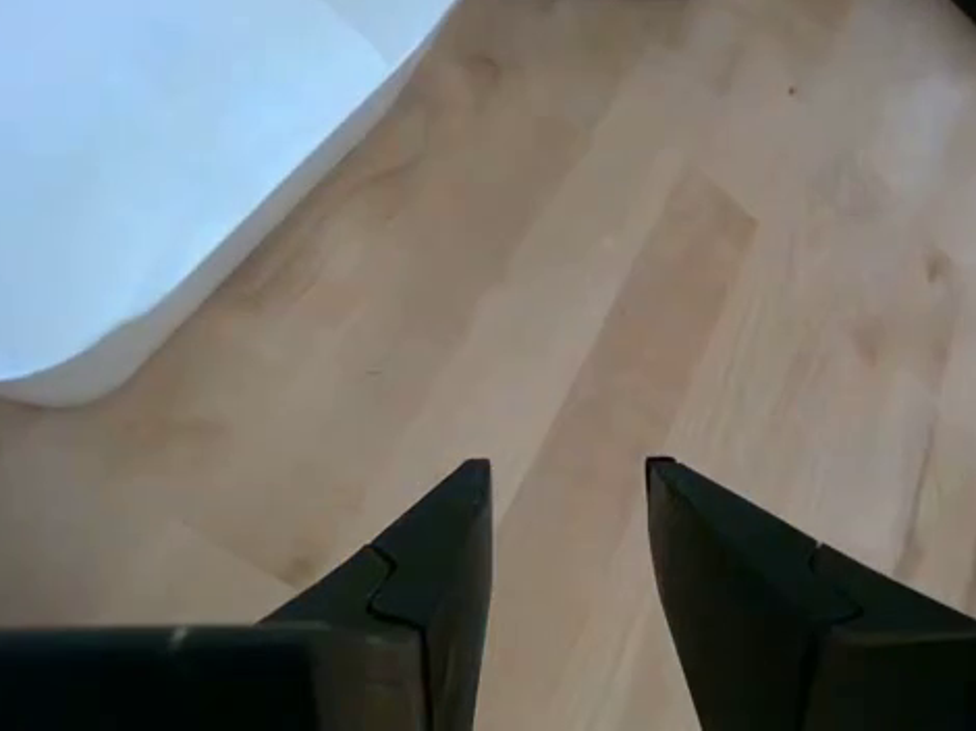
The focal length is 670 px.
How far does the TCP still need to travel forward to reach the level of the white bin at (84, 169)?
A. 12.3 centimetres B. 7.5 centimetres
A. 12.3 centimetres

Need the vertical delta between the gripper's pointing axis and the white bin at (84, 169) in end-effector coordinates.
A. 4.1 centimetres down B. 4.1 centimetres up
B. 4.1 centimetres up

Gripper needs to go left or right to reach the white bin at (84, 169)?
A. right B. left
B. left

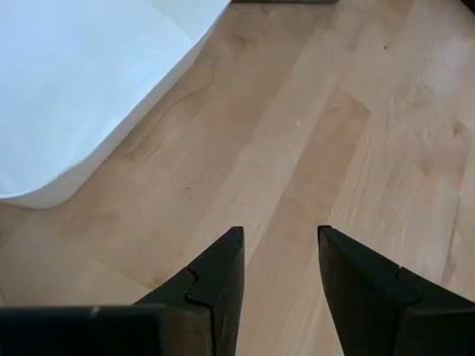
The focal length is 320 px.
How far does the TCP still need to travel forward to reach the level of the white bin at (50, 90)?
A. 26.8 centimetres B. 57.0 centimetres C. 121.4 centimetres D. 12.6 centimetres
D. 12.6 centimetres

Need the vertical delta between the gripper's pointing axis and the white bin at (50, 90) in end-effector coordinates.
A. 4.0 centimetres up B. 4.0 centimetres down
A. 4.0 centimetres up

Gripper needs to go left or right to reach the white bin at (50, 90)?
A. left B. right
A. left

